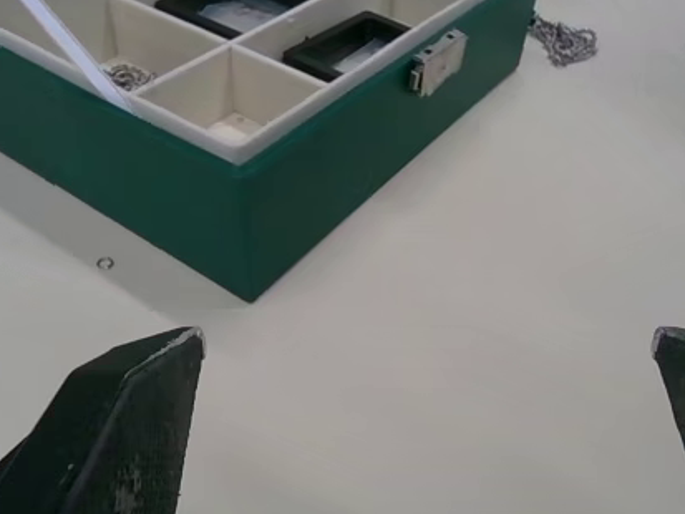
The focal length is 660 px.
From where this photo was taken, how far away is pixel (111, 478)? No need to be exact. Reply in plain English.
The estimated depth of pixel (111, 478) from the camera is 66 millimetres.
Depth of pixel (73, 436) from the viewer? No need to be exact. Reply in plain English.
From the look of it, pixel (73, 436) is 65 millimetres from the camera.
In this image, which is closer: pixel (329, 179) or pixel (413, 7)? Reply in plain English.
Comparing pixel (329, 179) with pixel (413, 7), the nearer to the camera is pixel (329, 179).
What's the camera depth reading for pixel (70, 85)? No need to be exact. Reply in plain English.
The camera is separated from pixel (70, 85) by 215 millimetres.
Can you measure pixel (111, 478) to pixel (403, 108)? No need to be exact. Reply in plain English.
A string stretched from pixel (111, 478) to pixel (403, 108) would measure 209 millimetres.
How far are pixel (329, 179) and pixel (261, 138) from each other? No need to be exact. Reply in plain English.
distance from pixel (329, 179) to pixel (261, 138) is roughly 40 millimetres
